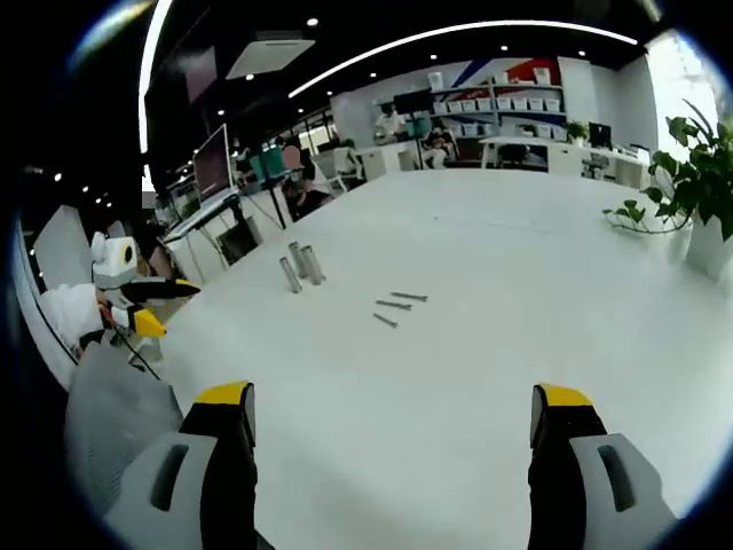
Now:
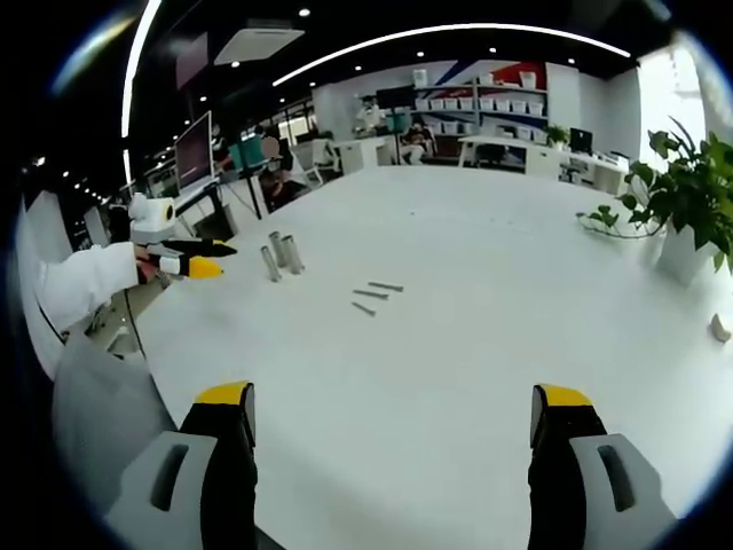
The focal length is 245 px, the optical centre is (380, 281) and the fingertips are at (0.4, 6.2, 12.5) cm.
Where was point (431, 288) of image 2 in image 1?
[453, 295]
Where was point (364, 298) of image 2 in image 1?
[387, 309]
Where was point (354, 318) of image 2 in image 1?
[375, 329]
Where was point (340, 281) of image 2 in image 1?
[362, 291]
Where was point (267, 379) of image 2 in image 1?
[284, 386]
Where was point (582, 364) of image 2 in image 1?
[605, 367]
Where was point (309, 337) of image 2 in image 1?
[329, 348]
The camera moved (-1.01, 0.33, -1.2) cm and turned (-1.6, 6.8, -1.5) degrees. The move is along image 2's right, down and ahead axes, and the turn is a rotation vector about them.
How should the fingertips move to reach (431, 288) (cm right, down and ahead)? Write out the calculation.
In image 1: (453, 295)
Lens distortion: small
Without the rotation = (453, 295) rotated by (1.6, -6.8, 1.5) degrees = (422, 289)
Disparity in x = 422 - 431 = -9 px, too small to triangulate
Depth by eye ≈ 32.4 cm
Right of the camera ≈ 6.9 cm
Down from the camera ≈ 0.9 cm
Offset = (right, down, depth) - fingertips = (6.9, 0.9, 32.4) - (0.4, 6.2, 12.5) = (6.5, -5.3, 19.9) cm
Would closing now pinch that exact spot? no
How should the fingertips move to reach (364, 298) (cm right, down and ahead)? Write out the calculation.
In image 1: (387, 309)
Lens distortion: small
Without the rotation = (387, 309) rotated by (1.6, -6.8, 1.5) degrees = (357, 302)
Disparity in x = 357 - 364 = -7 px, too small to triangulate
Depth by eye ≈ 32.4 cm
Right of the camera = (x - centre x) · depth / focal length = (364 - 380) · 32.4 / 245 = -2.1 cm
Down from the camera = (y - centre y) · depth / focal length = (298 - 281) · 32.4 / 245 = 2.2 cm
Offset = (right, down, depth) - fingertips = (-2.1, 2.2, 32.4) - (0.4, 6.2, 12.5) = (-2.5, -4.0, 19.9) cm
Would closing now pinch that exact spot? no
